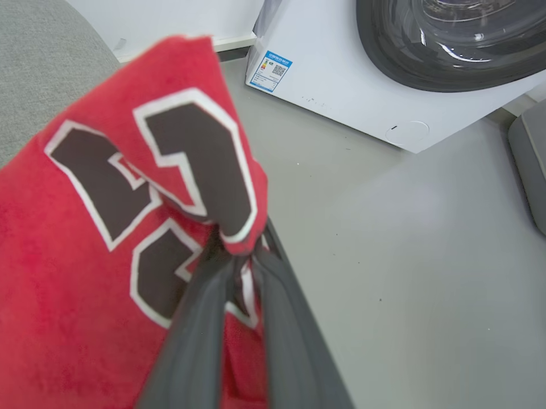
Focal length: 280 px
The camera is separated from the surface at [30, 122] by 158 mm.
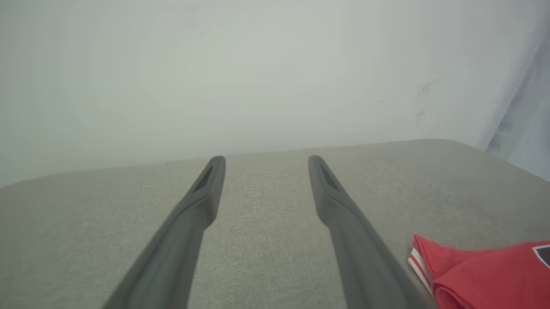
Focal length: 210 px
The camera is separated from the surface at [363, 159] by 436 mm.
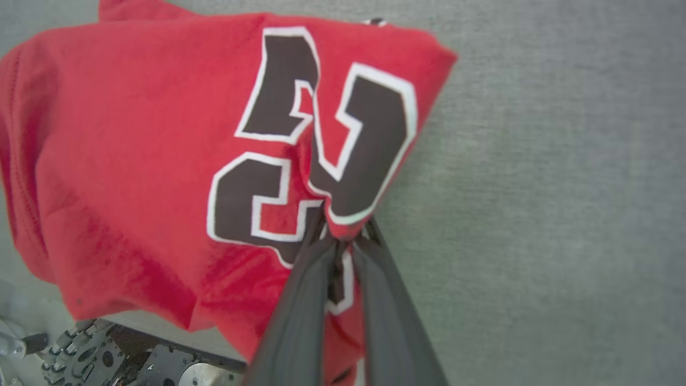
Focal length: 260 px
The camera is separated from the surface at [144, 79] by 115 mm.
